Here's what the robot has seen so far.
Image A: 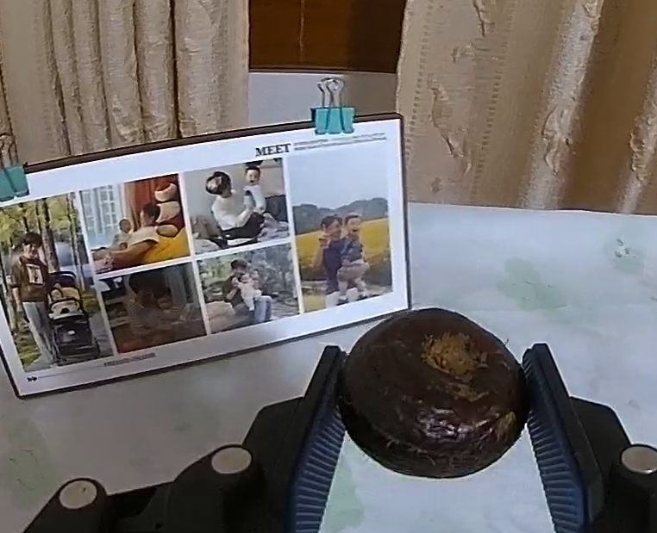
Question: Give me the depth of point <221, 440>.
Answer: The distance from the camera to point <221, 440> is 0.305 m.

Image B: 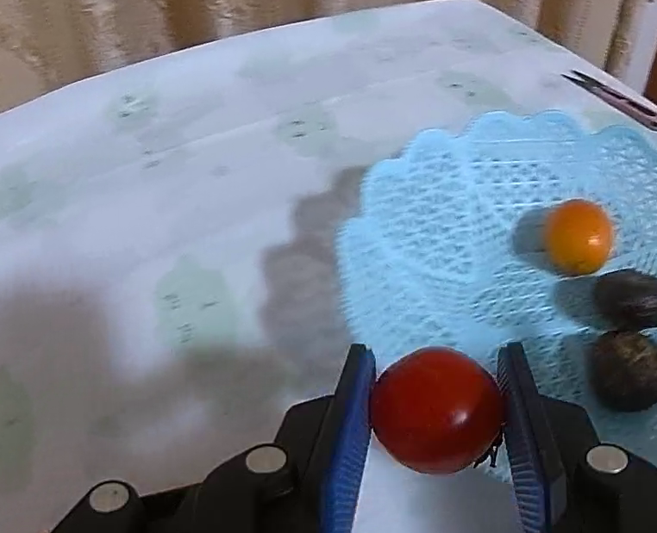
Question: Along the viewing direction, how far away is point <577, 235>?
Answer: From the look of it, point <577, 235> is 0.243 m from the camera.

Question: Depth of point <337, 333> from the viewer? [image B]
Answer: The camera depth at point <337, 333> is 0.253 m.

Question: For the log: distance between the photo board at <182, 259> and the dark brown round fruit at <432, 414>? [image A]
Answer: The 3D distance between the photo board at <182, 259> and the dark brown round fruit at <432, 414> comes to 0.254 m.

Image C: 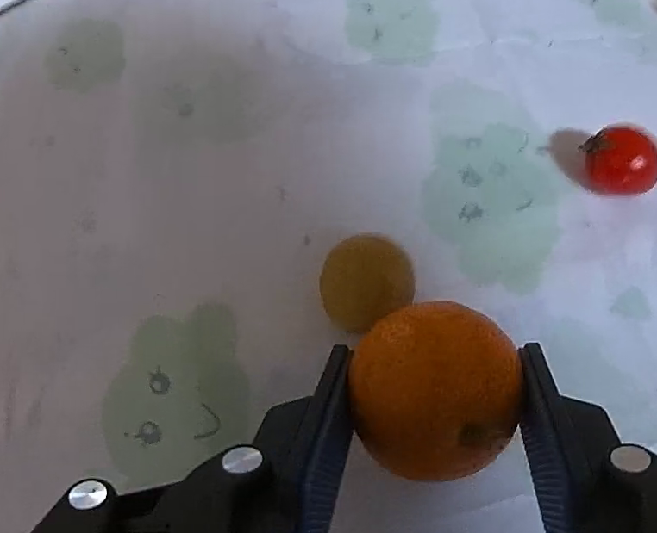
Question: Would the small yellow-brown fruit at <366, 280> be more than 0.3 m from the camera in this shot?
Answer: no

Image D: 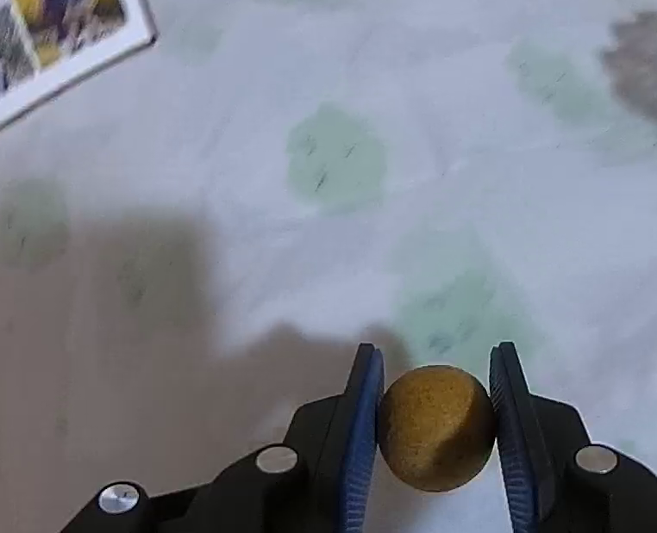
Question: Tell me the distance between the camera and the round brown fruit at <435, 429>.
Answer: The round brown fruit at <435, 429> lies at roughly 0.103 m from the camera.

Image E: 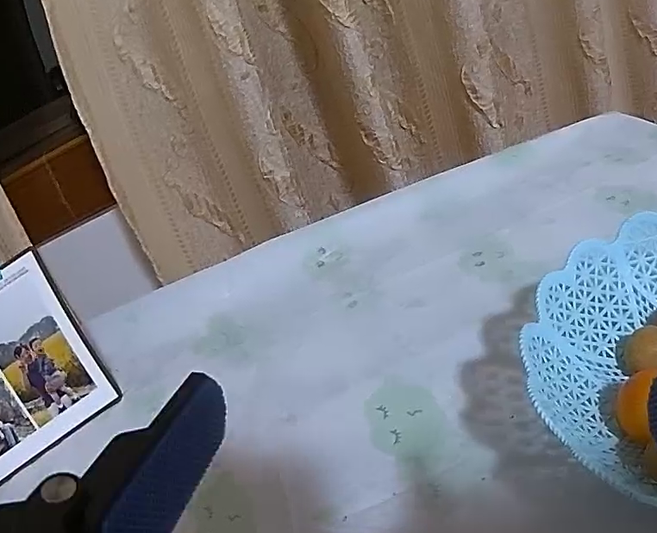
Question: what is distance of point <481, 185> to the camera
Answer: Seen from the camera, point <481, 185> lies at a depth of 0.503 m.

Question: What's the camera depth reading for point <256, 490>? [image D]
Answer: The distance from the camera to point <256, 490> is 0.076 m.

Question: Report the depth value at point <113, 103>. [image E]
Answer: Looking through the camera, point <113, 103> is about 0.622 m away.

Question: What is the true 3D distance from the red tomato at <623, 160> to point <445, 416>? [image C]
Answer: Going straight from the red tomato at <623, 160> to point <445, 416> covers 0.115 m.

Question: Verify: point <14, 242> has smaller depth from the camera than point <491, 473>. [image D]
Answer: no

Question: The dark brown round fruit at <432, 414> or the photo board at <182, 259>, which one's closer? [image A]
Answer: Depth-wise, of the photo board at <182, 259> and the dark brown round fruit at <432, 414>, the nearer is the dark brown round fruit.

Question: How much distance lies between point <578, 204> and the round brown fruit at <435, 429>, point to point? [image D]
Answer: The distance of point <578, 204> from the round brown fruit at <435, 429> is about 0.138 m.

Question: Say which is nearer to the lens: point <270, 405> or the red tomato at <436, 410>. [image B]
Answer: Weighing point <270, 405> against the red tomato at <436, 410> for camera distance, the nearer is the red tomato at <436, 410>.

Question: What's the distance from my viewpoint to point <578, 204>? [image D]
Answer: Seen from the camera, point <578, 204> lies at a depth of 0.198 m.

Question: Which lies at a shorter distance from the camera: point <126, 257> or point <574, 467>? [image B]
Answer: Of point <574, 467> and point <126, 257>, the one nearer the lens is point <574, 467>.

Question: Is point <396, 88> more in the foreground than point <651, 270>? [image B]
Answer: no

